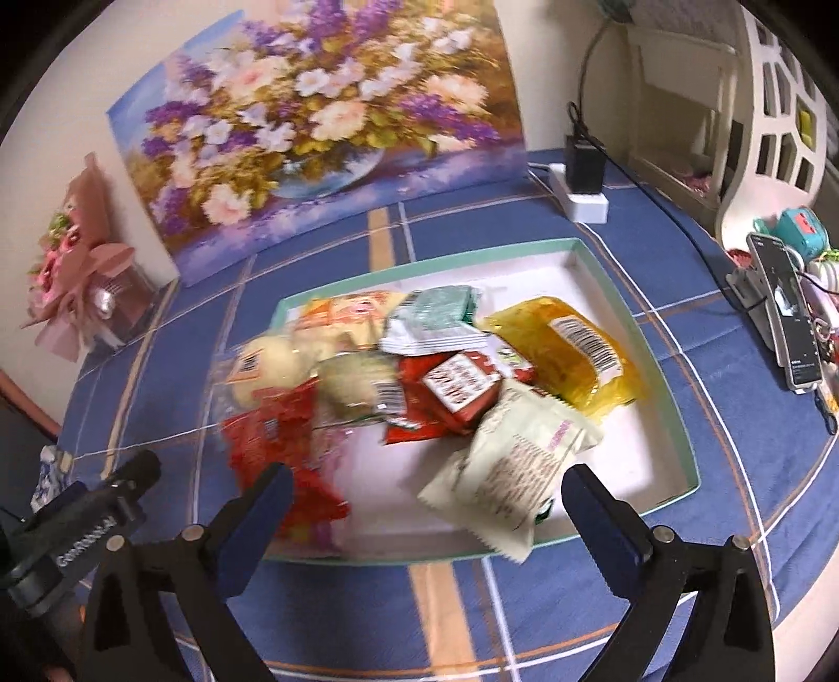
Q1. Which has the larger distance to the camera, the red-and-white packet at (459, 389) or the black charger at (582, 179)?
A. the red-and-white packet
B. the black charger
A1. B.

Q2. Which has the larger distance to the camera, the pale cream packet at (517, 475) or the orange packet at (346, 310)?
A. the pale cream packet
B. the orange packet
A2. B.

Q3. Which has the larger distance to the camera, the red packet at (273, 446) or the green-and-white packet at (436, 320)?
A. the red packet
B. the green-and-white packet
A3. B.

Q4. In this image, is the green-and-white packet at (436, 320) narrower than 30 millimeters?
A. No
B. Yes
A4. A.

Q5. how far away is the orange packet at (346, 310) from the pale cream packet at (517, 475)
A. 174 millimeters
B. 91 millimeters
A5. A.

